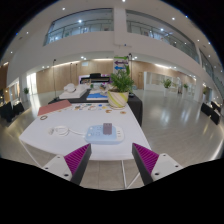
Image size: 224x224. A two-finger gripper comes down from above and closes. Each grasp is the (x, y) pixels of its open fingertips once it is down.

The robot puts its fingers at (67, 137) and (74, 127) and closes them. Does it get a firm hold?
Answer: No

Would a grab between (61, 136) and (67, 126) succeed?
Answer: Yes

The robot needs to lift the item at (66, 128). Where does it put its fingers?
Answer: [[59, 131], [63, 125]]

